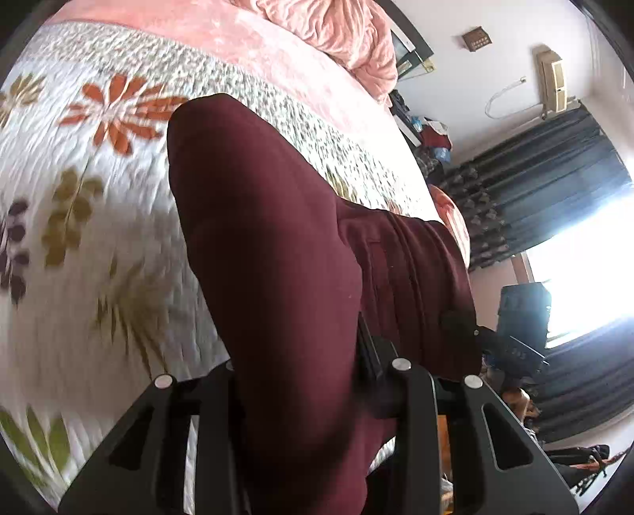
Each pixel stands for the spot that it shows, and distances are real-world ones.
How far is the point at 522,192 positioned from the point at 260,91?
2813 mm

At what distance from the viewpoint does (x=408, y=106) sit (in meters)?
1.738

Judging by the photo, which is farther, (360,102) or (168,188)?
(360,102)

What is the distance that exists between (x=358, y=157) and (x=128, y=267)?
0.513 meters

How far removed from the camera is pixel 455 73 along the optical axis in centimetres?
136.8

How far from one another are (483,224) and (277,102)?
264.7cm

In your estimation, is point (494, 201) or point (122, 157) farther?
point (494, 201)

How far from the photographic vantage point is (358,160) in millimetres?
520

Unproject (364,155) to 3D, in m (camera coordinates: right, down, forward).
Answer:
(0.115, -0.265, 0.565)

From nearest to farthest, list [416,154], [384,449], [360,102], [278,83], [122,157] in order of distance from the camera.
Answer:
[122,157] < [384,449] < [278,83] < [360,102] < [416,154]

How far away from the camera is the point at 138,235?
16.0 centimetres

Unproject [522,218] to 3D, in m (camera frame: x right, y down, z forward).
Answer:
(2.184, -0.456, 1.901)

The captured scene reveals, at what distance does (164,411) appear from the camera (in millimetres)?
52

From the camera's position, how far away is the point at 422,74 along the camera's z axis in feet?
4.645

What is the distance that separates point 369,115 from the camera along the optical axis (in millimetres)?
795

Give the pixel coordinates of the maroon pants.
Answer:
[270,246]

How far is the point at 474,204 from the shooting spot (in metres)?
2.287

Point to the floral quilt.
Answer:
(79, 238)

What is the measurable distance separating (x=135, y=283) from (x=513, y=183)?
302.8cm
